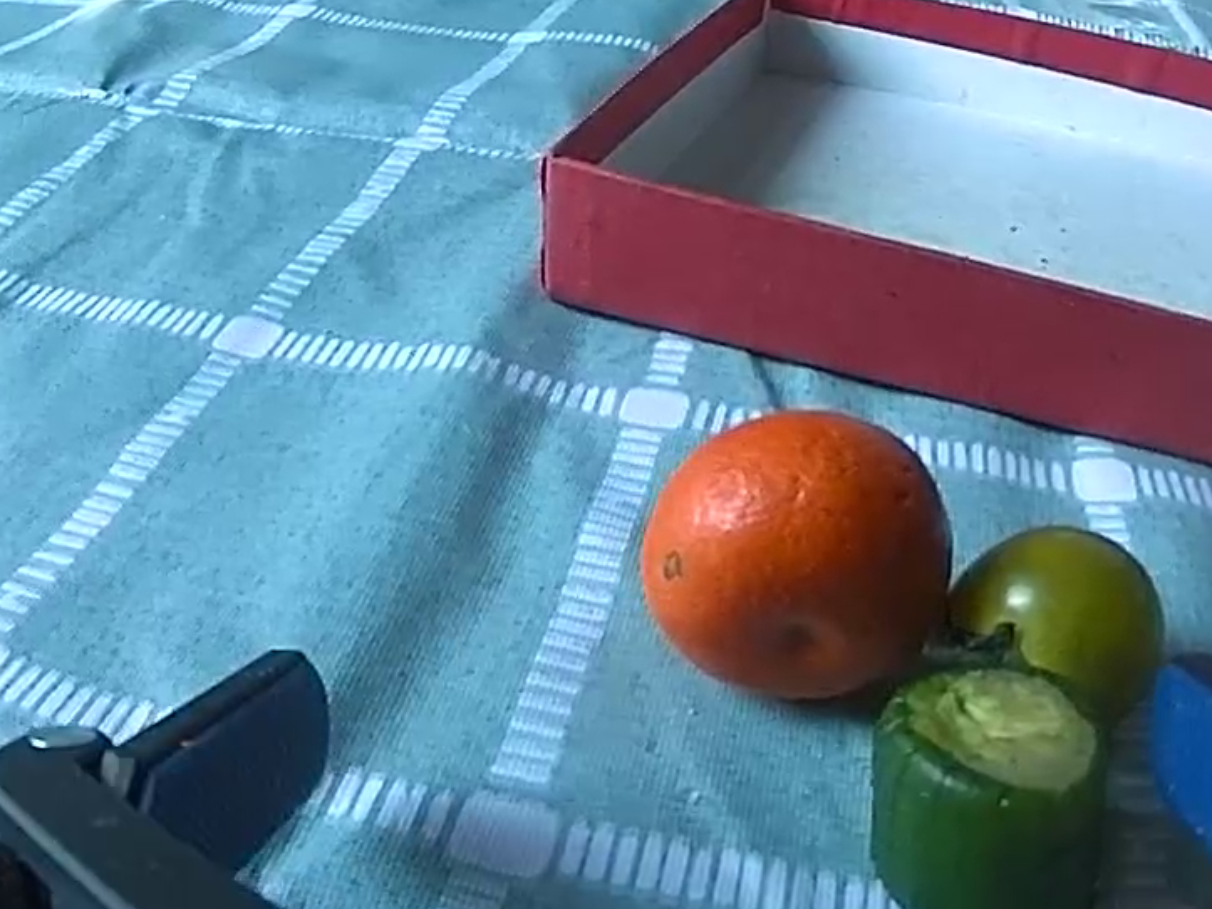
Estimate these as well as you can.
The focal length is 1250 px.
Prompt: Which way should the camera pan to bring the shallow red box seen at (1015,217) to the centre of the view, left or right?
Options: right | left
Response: right

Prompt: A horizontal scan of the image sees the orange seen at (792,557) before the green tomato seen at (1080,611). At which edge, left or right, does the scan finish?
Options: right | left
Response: right

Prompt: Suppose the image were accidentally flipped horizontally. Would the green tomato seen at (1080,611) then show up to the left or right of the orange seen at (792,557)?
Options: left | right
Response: left

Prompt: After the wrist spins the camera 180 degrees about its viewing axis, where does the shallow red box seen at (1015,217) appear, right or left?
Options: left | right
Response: left

